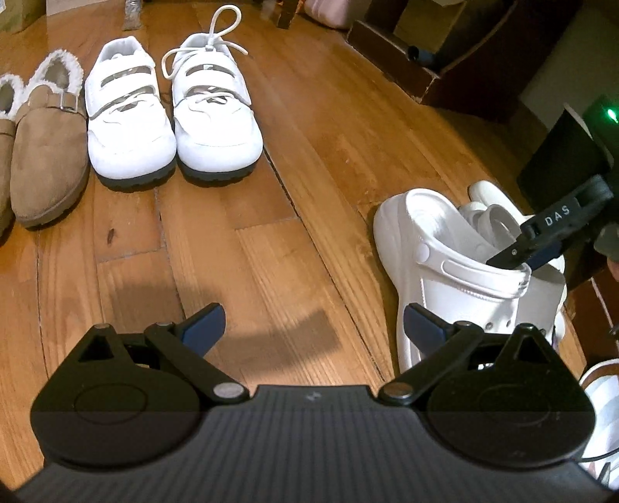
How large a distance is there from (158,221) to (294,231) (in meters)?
0.143

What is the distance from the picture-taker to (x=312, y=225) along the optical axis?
317mm

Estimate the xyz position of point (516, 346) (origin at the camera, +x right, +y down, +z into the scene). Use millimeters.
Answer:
(64, 33, 68)

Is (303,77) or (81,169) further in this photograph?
(303,77)

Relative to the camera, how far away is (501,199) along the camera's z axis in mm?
430

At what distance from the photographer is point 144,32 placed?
455 millimetres

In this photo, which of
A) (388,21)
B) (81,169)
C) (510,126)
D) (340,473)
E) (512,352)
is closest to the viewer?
(340,473)

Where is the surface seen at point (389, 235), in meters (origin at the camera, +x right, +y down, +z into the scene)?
(0.078, -0.006, 0.282)

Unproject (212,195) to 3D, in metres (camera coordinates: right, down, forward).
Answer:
(-0.105, -0.049, 0.295)

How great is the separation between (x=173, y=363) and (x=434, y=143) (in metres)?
0.575

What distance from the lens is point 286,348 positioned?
0.237 meters

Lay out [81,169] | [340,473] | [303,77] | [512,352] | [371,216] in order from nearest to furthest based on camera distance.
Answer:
[340,473]
[512,352]
[81,169]
[371,216]
[303,77]

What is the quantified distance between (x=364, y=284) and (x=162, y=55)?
0.544 metres

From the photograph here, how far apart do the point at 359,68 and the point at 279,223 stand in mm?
531

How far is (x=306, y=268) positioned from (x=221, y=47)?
11.79 inches

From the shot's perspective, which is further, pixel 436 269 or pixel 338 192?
pixel 338 192

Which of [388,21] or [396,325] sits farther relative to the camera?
[388,21]

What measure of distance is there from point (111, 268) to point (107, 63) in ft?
0.758

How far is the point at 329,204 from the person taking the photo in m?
0.341

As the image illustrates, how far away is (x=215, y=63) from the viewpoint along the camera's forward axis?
26.8 centimetres

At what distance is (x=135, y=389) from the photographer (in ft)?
0.173

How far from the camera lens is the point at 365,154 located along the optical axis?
0.417 meters

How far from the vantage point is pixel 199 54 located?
0.266 meters
